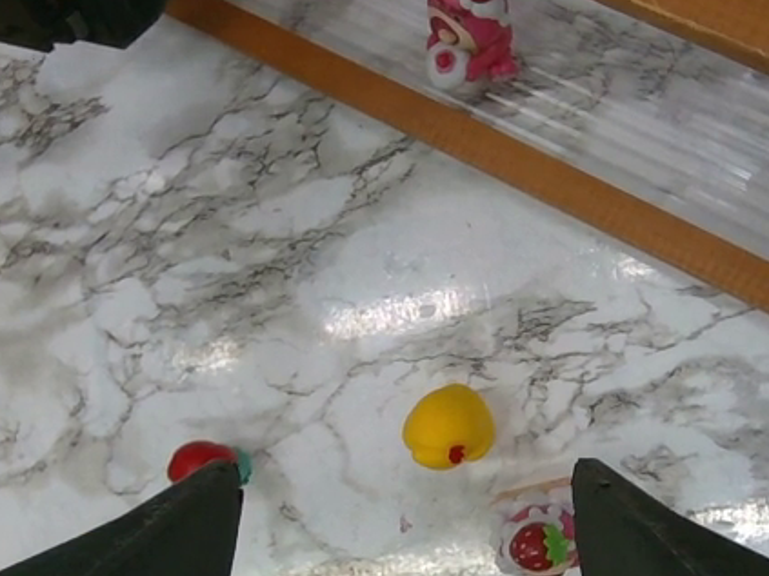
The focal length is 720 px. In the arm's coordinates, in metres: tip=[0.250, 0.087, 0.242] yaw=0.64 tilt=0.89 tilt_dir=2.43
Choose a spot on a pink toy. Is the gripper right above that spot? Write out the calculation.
Pink toy: pixel (469, 44)
Spot straight below the gripper: (535, 414)
Error right in the picture: about -0.019 m
Error up in the picture: about 0.166 m
Picture right, in the arm's axes = (cos(yaw), sin(yaw)) = (cos(0.64), sin(0.64)) = (0.802, 0.597)
Picture up, in the arm's axes = (-sin(yaw), cos(yaw)) = (-0.597, 0.802)
Move = error right * picture right + error up * picture up = -0.019 * (0.802, 0.597) + 0.166 * (-0.597, 0.802) = (-0.114, 0.122) m
Goal = tip + move = (0.250, 0.087) + (-0.114, 0.122) = (0.136, 0.209) m
Distance to move = sqrt((-0.114)^2 + 0.122^2) = 0.167 m
Lined up (within 0.02 m)? 0.167 >= 0.02, so no
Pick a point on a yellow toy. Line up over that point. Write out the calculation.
Yellow toy: pixel (449, 429)
Spot straight below the gripper: (535, 414)
Error right in the picture: about -0.033 m
Error up in the picture: about -0.004 m
Picture right, in the arm's axes = (cos(yaw), sin(yaw)) = (cos(0.64), sin(0.64)) = (0.802, 0.597)
Picture up, in the arm's axes = (-sin(yaw), cos(yaw)) = (-0.597, 0.802)
Move = error right * picture right + error up * picture up = -0.033 * (0.802, 0.597) + (-0.004) * (-0.597, 0.802) = (-0.024, -0.023) m
Goal = tip + move = (0.250, 0.087) + (-0.024, -0.023) = (0.226, 0.064) m
Distance to move = sqrt((-0.024)^2 + (-0.023)^2) = 0.033 m
Already lined up (within 0.02 m)? 0.033 >= 0.02, so no
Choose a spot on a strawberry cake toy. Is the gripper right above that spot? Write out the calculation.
Strawberry cake toy: pixel (539, 526)
Spot straight below the gripper: (535, 414)
Error right in the picture: about 0.009 m
Error up in the picture: about -0.045 m
Picture right, in the arm's axes = (cos(yaw), sin(yaw)) = (cos(0.64), sin(0.64)) = (0.802, 0.597)
Picture up, in the arm's axes = (-sin(yaw), cos(yaw)) = (-0.597, 0.802)
Move = error right * picture right + error up * picture up = 0.009 * (0.802, 0.597) + (-0.045) * (-0.597, 0.802) = (0.034, -0.031) m
Goal = tip + move = (0.250, 0.087) + (0.034, -0.031) = (0.284, 0.056) m
Distance to move = sqrt(0.034^2 + (-0.031)^2) = 0.046 m
Lined up (within 0.02 m)? 0.046 >= 0.02, so no
